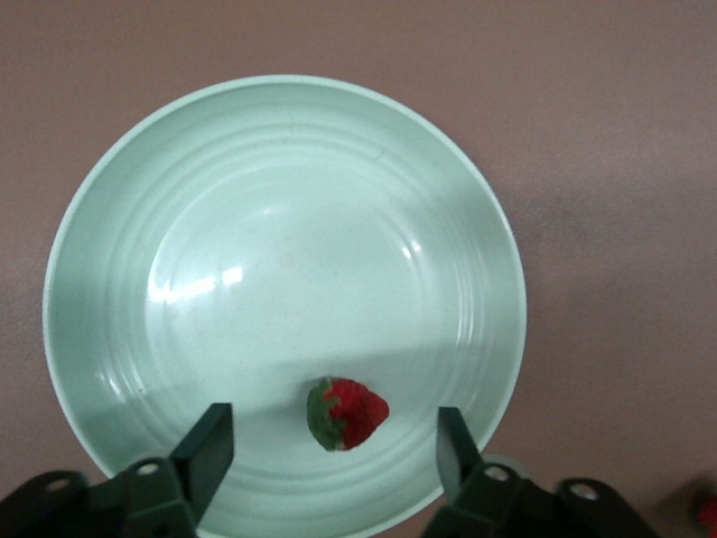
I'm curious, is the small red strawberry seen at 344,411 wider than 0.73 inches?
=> yes
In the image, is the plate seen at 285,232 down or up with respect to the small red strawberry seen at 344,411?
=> up
